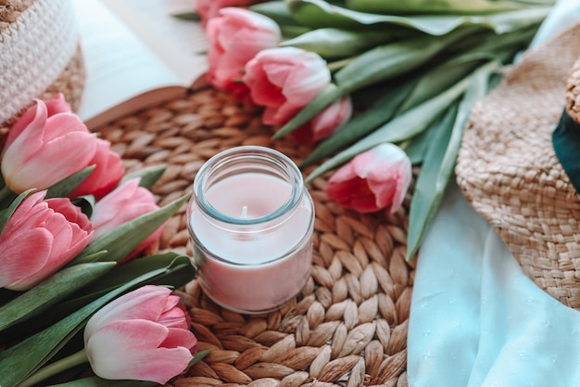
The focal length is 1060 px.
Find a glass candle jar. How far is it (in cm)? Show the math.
Location: (250, 228)
Endpoints: (246, 147), (256, 312)
Size in pixels = sqrt((256 - 246)^2 + (312 - 147)^2) = 165 px
Real size ≈ 8.8 cm
Distance from the camera = focal length * real size / size in pixels = 1060 * 8.8 / 165 = 56.5 cm
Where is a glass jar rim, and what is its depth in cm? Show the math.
Location: (248, 154)
Endpoints: (194, 187), (301, 177)
Size in pixels = sqrt((301 - 194)^2 + (187 - 177)^2) = 107 px
Real size ≈ 5.7 cm
Distance from the camera = focal length * real size / size in pixels = 1060 * 5.7 / 107 = 56.5 cm
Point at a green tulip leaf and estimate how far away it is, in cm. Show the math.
Location: (373, 72)
Endpoints: (273, 135), (473, 30)
Size in pixels = sqrt((473 - 273)^2 + (135 - 30)^2) = 226 px
Real size ≈ 14.2 cm
Distance from the camera = focal length * real size / size in pixels = 1060 * 14.2 / 226 = 66.6 cm
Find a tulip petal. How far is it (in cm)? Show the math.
Location: (136, 352)
Endpoints: (86, 346), (192, 357)
Size in pixels = sqrt((192 - 86)^2 + (357 - 346)^2) = 107 px
Real size ≈ 5.1 cm
Distance from the camera = focal length * real size / size in pixels = 1060 * 5.1 / 107 = 50.5 cm
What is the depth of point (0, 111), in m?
0.58
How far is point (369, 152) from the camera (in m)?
0.62
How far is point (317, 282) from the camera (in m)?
0.60
